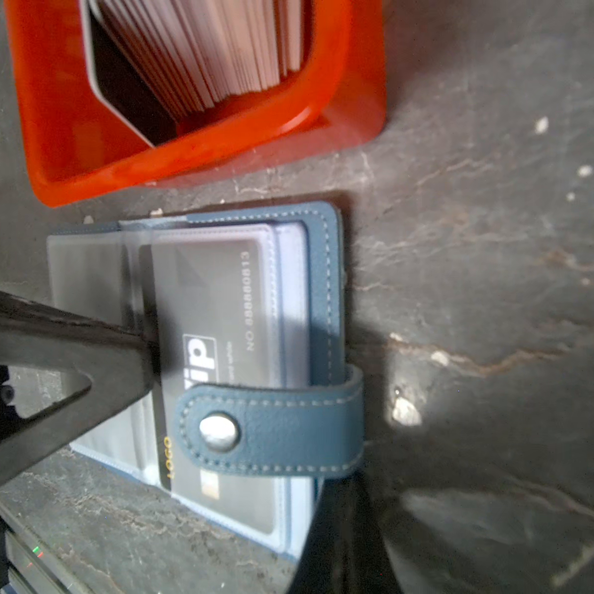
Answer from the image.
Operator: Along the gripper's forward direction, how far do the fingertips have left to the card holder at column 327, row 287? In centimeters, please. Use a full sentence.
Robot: Moving straight along its axis, the tool tip reaches the level of the card holder at column 327, row 287 after 1.7 centimeters.
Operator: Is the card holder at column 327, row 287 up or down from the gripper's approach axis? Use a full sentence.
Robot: For pointing at the card holder at column 327, row 287, the required vertical shift in the tool frame is up.
